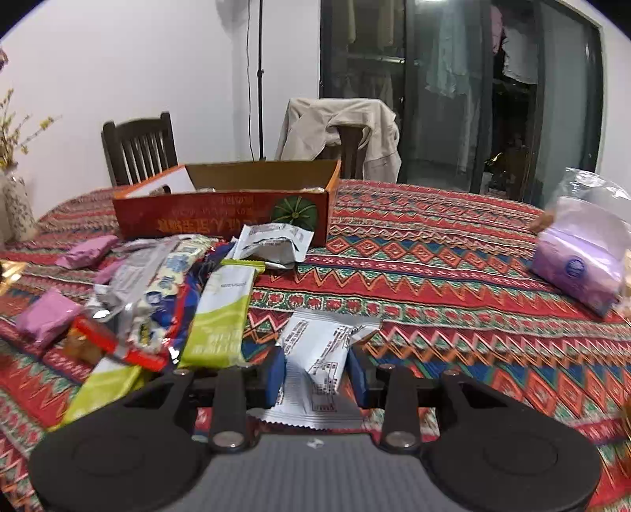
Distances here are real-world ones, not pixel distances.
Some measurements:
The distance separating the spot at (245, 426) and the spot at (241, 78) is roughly 2103 millimetres.
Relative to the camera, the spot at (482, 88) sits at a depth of 1427 millimetres.
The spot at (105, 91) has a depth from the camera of 655 millimetres.
